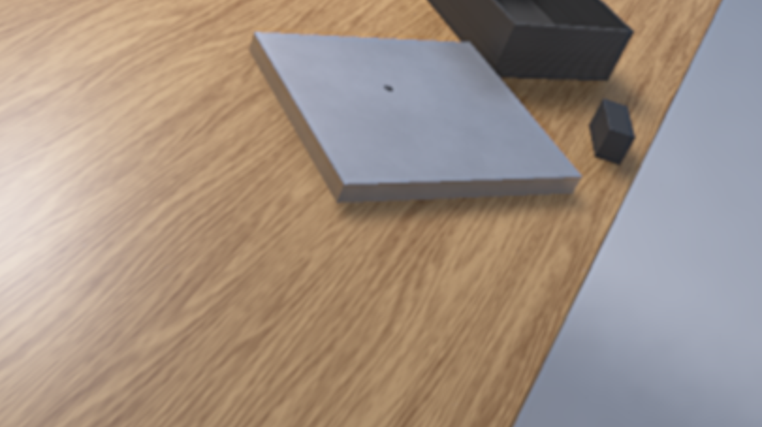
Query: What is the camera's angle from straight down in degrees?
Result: ~54°.
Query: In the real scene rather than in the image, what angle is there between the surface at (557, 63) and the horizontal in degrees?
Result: ~90°.
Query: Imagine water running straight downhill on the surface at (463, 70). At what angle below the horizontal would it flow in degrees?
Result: ~0°.
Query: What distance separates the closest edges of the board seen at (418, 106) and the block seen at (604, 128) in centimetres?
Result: ~5 cm.
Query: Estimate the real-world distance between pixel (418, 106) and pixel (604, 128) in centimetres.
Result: ~14 cm.
